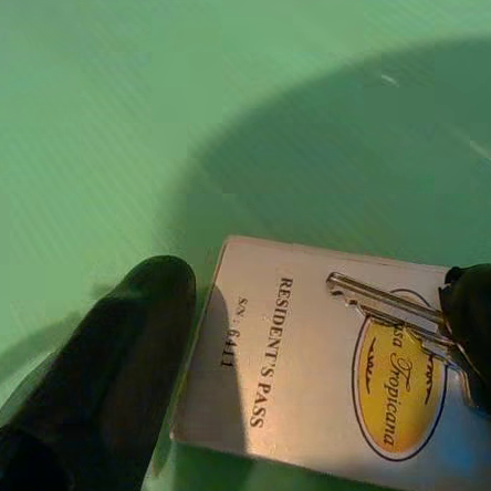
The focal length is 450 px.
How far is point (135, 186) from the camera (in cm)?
12.8
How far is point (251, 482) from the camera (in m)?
0.096
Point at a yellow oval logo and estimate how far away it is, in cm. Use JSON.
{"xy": [397, 379], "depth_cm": 9.3}
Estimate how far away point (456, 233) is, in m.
0.114
